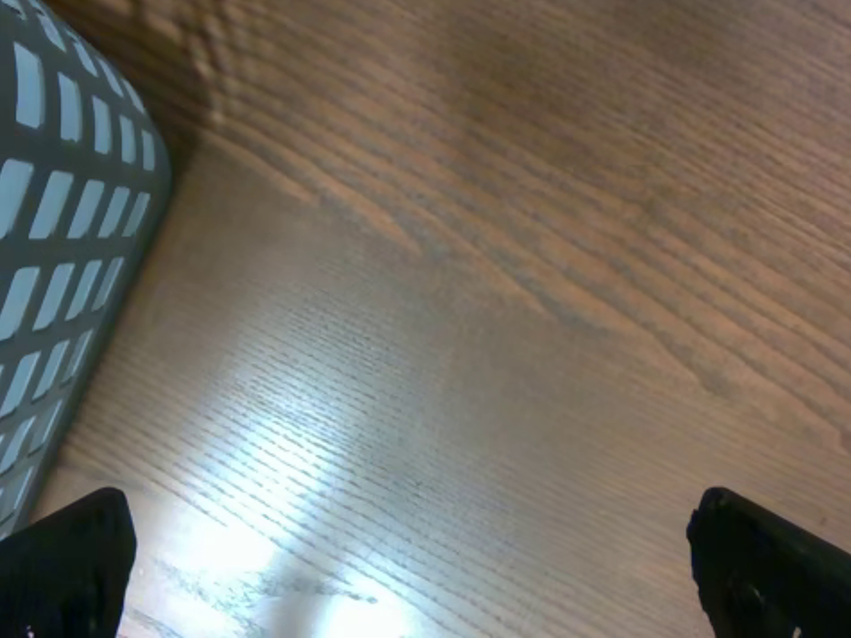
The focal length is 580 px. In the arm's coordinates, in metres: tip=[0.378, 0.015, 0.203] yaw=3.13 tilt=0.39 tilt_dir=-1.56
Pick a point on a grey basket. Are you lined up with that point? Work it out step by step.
Grey basket: at (0, 165)
Where the gripper would land: (408, 352)
Error right in the picture ≈ -0.108 m
Error up in the picture ≈ 0.068 m
Picture right, in the arm's axes = (cos(yaw), sin(yaw)) = (cos(3.13), sin(3.13)) = (-1.000, 0.012)
Picture up, in the arm's axes = (-sin(yaw), cos(yaw)) = (-0.012, -1.000)
Move = error right × picture right + error up × picture up = -0.108 × (-1.000, 0.012) + 0.068 × (-0.012, -1.000) = (0.107, -0.069) m
Goal = tip + move = (0.378, 0.015) + (0.107, -0.069) = (0.485, -0.054) m
Length of the move = √(0.107² + (-0.069)²) = 0.127 m
Lined up (within 0.02 m)? 0.127 ≥ 0.02, so no
